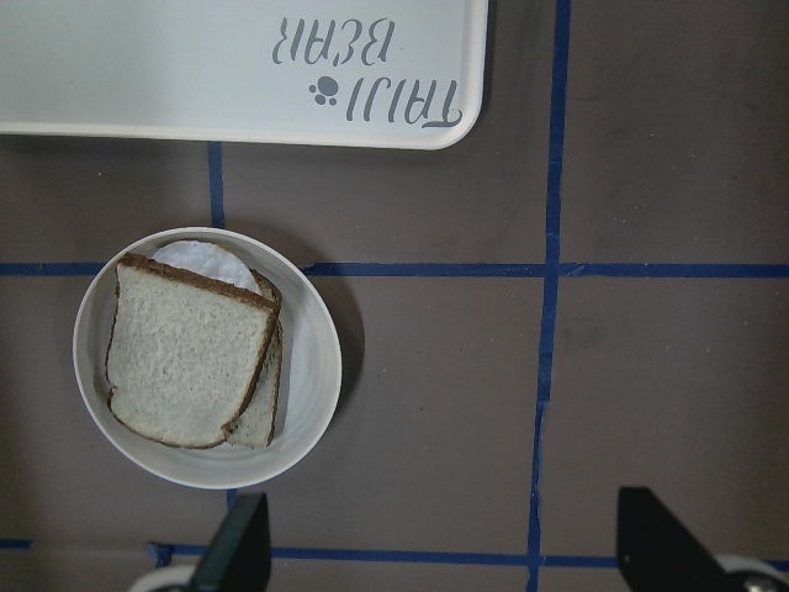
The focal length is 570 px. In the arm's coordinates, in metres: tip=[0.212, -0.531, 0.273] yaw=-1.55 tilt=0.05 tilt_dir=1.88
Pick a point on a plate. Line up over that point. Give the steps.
Plate: at (311, 344)
Where the gripper would land: (431, 327)
Gap right in the image ≈ -0.090 m
Gap up in the image ≈ -0.010 m
Image right, in the arm's axes = (cos(yaw), sin(yaw)) = (cos(-1.55), sin(-1.55)) = (0.021, -1.000)
Image up, in the arm's axes = (-sin(yaw), cos(yaw)) = (1.000, 0.021)
Move = gap right · image right + gap up · image up = -0.090 · (0.021, -1.000) + (-0.010) · (1.000, 0.021) = (-0.012, 0.090) m
Goal = tip + move = (0.212, -0.531) + (-0.012, 0.090) = (0.200, -0.441) m
Distance to move = √((-0.012)² + 0.090²) = 0.091 m
Lined up before moving (within 0.02 m)? 0.091 ≥ 0.02, so no
